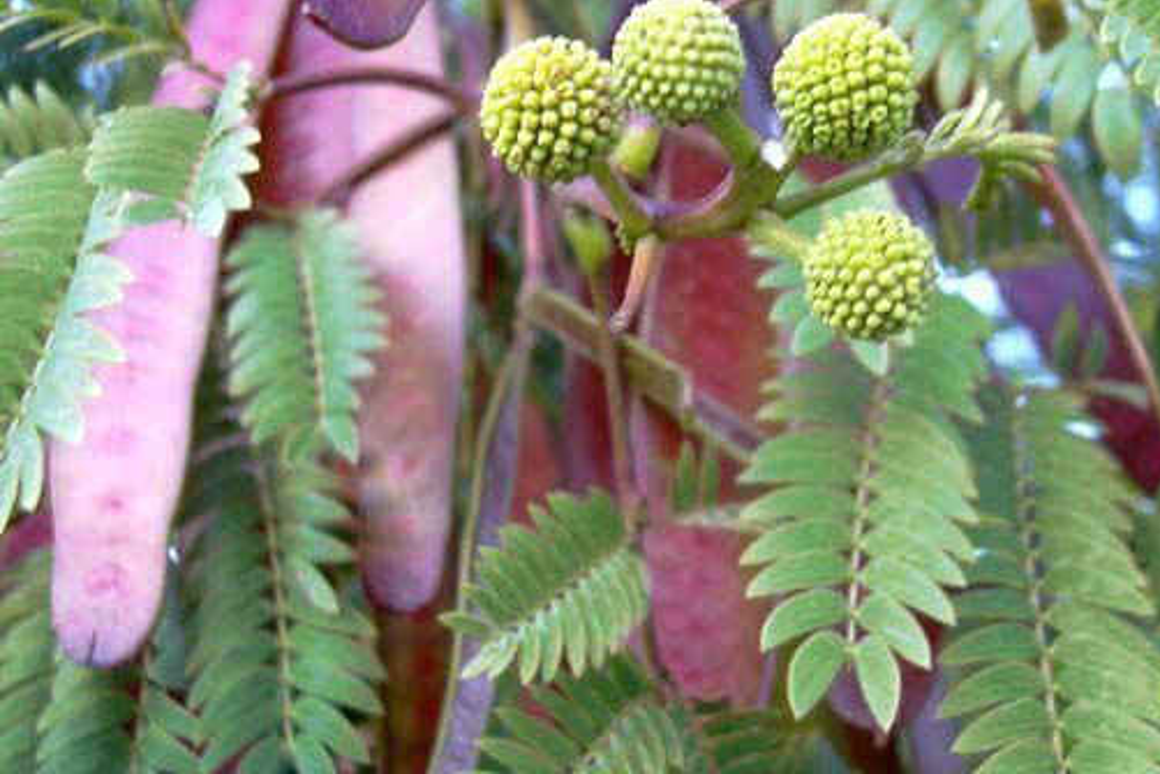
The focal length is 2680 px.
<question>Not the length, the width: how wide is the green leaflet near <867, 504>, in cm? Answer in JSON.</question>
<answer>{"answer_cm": 3.2}</answer>
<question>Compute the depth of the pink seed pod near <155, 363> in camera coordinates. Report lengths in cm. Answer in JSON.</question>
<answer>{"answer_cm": 38.5}</answer>
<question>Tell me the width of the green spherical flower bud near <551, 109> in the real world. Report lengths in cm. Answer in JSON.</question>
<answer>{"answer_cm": 1.8}</answer>
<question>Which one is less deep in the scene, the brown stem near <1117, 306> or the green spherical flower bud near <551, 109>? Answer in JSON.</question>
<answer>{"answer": "green spherical flower bud"}</answer>
